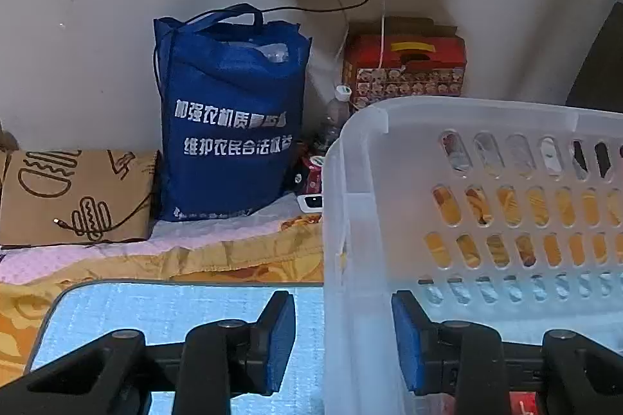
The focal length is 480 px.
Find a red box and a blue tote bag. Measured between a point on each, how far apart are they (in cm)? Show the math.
Red box: at (404, 72), depth ≈ 94.8 cm
Blue tote bag: at (231, 124), depth ≈ 76.1 cm
Offset across the image ≈ 33.5 cm
Depth offset = 94.8 - 76.1 = 18.7 cm
Distance = √(offset across the image² + depth offset²) = √(33.5² + 18.7²) = 38.4 cm
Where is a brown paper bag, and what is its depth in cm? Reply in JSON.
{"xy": [76, 194], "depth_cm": 77.7}
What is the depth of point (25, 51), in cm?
69.6
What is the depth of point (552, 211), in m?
0.217
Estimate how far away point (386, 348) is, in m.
0.116
